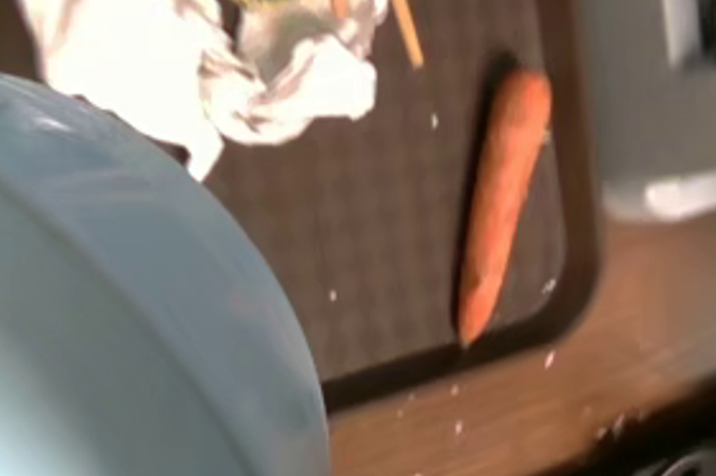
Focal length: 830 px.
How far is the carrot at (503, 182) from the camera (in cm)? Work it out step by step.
Actual size ≈ 13.1 cm
Edges: (465, 345), (530, 70)
Size in pixels = √((530 - 465)² + (345 - 70)²) = 283 px
Distance from the camera = focal length × actual size / size in pixels = 830 × 13.1 / 283 = 38.4 cm
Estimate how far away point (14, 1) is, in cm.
30.5
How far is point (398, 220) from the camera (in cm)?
38.0
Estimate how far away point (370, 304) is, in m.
0.376
